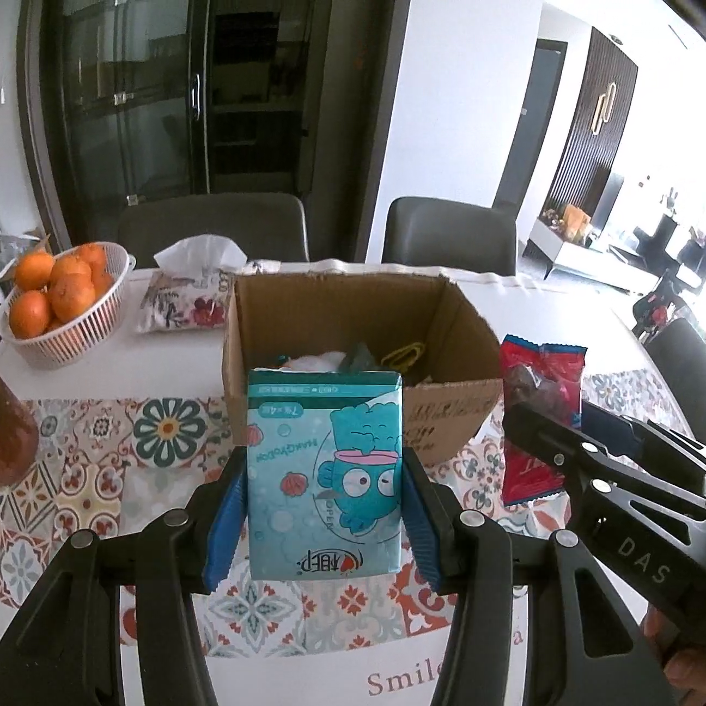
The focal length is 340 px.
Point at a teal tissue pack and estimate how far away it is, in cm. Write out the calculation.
Position in the image: (325, 436)
Edges: (247, 475), (400, 475)
Size in the image = 400 − 247 = 153 px
Actual size ≈ 4.9 cm
Distance = focal length × actual size ÷ size in the image = 340 × 4.9 ÷ 153 = 10.9 cm
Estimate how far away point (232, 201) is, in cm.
53.8
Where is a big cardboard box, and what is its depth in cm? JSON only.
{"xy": [277, 313], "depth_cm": 34.5}
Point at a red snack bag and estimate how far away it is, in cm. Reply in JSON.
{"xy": [543, 377], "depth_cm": 13.4}
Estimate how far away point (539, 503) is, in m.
0.33
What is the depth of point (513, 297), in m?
0.62
